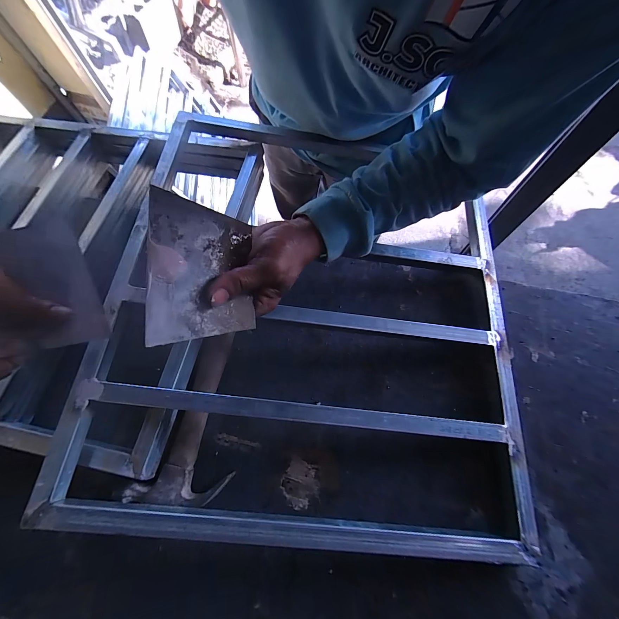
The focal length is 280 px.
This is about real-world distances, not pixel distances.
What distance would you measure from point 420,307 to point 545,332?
17.6 centimetres

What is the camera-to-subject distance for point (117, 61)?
4.617 feet

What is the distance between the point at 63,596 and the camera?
302 mm

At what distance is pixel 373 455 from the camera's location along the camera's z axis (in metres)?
0.341

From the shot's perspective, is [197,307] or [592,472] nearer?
[197,307]

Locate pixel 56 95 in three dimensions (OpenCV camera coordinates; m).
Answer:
(-0.931, -0.787, 1.016)

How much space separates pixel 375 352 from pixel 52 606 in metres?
0.463

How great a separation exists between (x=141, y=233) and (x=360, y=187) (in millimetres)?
284

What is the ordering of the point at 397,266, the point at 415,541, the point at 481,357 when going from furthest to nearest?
1. the point at 397,266
2. the point at 481,357
3. the point at 415,541

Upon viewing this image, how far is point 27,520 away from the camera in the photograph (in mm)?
251

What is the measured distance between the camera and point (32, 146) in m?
0.506

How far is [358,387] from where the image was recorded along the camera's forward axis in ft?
1.221

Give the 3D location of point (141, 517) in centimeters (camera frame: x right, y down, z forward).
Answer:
(-16.1, 19.9, 26.5)

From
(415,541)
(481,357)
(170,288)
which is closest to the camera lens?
(170,288)

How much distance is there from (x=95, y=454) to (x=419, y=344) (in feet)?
1.353

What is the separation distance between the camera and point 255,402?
30.2cm

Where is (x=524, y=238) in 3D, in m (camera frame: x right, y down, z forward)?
(1.054, -0.349, 1.352)

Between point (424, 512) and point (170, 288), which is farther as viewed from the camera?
point (424, 512)

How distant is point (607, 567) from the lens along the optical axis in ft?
0.943

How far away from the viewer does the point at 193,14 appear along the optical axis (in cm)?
158.5

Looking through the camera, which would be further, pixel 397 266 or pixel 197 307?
pixel 397 266

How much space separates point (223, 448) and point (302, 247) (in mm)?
271

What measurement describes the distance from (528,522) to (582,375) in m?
0.215
